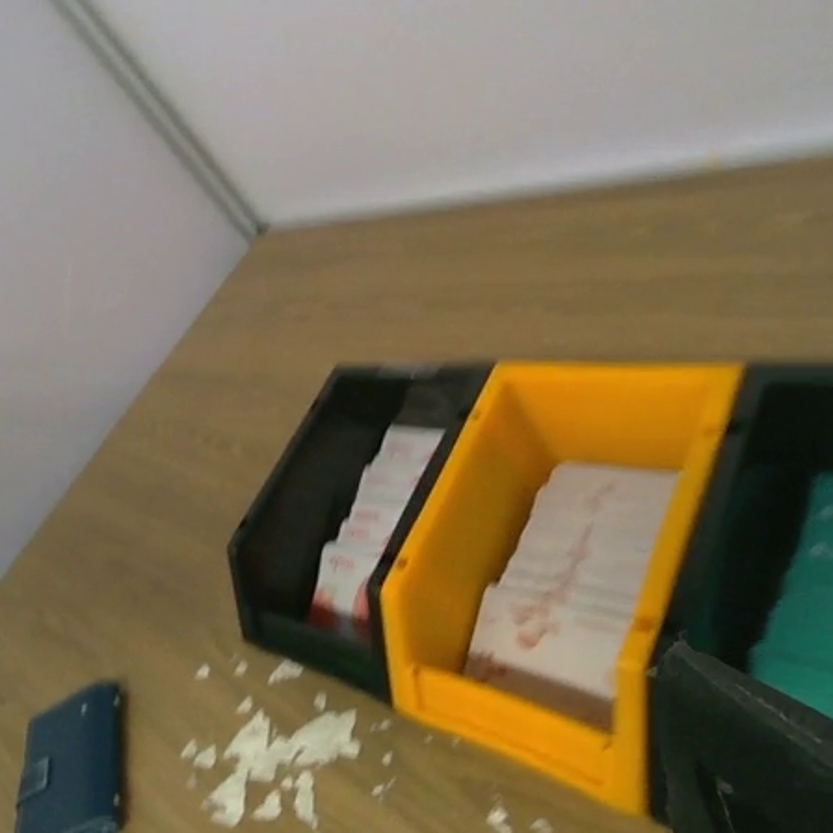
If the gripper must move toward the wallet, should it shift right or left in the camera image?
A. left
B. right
A

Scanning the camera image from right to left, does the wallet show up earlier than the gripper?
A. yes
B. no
B

